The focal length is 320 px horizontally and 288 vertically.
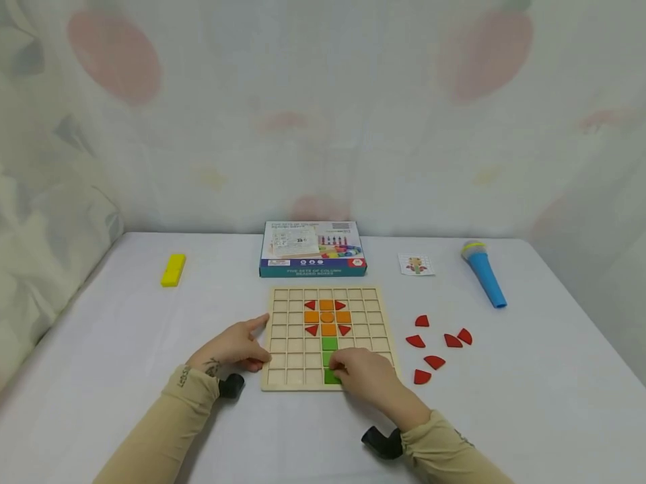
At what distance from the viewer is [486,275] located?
0.684m

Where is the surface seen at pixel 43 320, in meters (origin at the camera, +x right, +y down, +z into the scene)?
(-0.503, 0.157, 0.542)

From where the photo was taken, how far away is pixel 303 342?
21.89 inches

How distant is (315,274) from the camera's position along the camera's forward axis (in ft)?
2.204

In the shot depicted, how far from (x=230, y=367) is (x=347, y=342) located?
20.2 cm

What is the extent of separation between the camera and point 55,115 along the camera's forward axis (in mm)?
516

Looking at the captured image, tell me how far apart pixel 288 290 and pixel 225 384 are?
22.6 centimetres

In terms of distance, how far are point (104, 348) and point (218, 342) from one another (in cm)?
24.0

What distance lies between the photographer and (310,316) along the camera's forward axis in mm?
597

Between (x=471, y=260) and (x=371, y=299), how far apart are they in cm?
26.2

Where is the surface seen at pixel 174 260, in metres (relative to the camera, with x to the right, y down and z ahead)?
(-0.337, 0.046, 0.698)

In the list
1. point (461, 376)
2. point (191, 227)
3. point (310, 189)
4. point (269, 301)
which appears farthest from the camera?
point (191, 227)

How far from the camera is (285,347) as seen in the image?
54.2cm

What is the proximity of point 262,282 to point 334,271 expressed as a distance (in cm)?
15.4

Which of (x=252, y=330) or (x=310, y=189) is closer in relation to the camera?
(x=252, y=330)

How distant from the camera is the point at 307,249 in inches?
27.49

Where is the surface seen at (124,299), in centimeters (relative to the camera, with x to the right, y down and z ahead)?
(-39.5, 12.8, 60.8)

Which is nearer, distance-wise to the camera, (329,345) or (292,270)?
(329,345)

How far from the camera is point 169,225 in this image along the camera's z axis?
0.808 meters

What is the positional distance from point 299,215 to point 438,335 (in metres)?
0.427

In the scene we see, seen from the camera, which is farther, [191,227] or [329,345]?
[191,227]

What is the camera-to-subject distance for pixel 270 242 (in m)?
0.713

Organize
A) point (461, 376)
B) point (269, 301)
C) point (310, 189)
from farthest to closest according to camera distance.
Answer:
point (310, 189) > point (269, 301) > point (461, 376)
